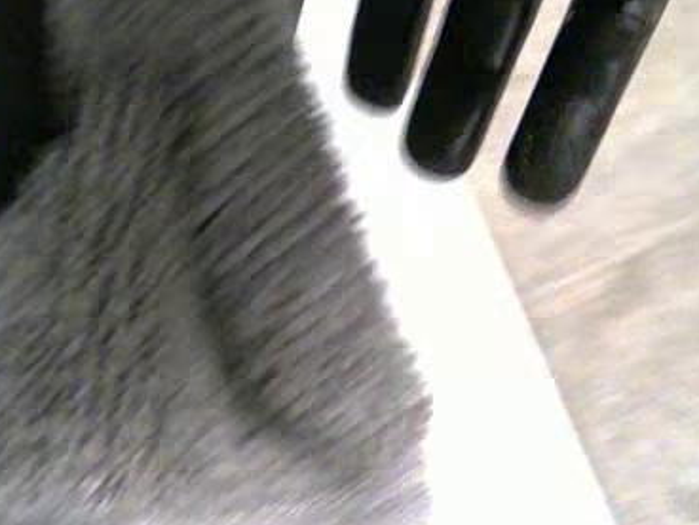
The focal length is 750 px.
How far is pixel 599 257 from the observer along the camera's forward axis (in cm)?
68.3

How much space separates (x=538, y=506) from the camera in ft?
1.751

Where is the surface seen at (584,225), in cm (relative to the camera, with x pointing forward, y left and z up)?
(69.6, -21.3, 3.5)

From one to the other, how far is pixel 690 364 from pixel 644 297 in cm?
6.5

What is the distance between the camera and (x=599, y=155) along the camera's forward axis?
70.0cm

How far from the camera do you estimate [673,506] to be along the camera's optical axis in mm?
615

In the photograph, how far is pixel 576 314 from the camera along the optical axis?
2.253 feet

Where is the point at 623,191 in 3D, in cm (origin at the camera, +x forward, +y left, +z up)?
(68.2, -24.5, 6.4)

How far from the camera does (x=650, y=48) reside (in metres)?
0.691

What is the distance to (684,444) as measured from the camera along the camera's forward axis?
0.619 metres

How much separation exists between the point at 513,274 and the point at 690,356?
6.62 inches

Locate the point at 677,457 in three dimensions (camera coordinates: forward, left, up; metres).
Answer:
(0.620, -0.260, -0.155)

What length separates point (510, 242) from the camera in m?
0.734

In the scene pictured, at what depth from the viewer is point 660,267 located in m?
0.653
